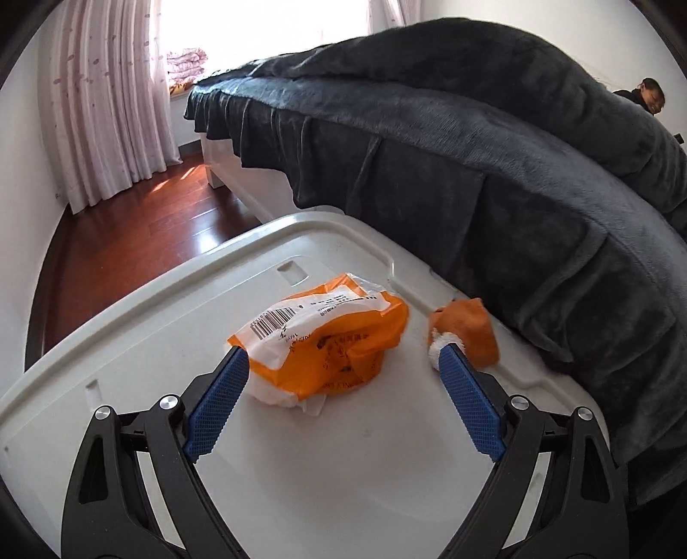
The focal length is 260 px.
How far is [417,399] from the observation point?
0.167m

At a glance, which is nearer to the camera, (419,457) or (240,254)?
(419,457)

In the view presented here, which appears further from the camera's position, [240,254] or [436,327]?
[240,254]

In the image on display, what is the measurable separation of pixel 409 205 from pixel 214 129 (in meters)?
0.605

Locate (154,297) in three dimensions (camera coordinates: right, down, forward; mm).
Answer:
(-179, 17, 199)

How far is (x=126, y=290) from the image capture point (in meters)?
0.652

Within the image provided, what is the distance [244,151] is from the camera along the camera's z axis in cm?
46.3

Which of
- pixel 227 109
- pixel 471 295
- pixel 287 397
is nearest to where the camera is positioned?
pixel 287 397

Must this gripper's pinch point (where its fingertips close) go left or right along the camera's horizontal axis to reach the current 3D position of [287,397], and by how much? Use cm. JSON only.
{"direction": "left", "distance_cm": 3.0}

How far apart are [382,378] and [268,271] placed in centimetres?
14.0

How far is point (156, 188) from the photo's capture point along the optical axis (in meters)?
1.105

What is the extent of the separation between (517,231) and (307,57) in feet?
1.381

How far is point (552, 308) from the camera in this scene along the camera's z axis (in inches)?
6.42

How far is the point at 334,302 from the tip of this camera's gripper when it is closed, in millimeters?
32

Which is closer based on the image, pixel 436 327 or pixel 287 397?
pixel 287 397

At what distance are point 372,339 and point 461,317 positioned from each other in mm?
66

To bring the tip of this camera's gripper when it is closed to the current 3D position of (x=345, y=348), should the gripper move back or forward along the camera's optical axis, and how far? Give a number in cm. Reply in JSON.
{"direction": "forward", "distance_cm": 3.1}

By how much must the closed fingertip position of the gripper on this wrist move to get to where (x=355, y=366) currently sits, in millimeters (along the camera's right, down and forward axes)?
(7, 19, 28)

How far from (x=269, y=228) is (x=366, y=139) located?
141 mm

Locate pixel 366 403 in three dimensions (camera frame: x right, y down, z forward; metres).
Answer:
(0.015, 0.084, 0.165)

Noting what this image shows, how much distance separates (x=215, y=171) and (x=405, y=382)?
1.090 m

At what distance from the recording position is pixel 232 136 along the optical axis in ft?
1.687

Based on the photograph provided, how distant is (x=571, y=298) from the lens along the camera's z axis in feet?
0.498

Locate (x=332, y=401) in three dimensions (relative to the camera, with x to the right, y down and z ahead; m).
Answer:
(-0.009, 0.082, 0.164)

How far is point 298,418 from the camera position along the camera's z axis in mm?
155

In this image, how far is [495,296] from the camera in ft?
0.706

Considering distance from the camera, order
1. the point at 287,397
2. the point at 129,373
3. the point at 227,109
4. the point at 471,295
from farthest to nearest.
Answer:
the point at 227,109
the point at 471,295
the point at 129,373
the point at 287,397
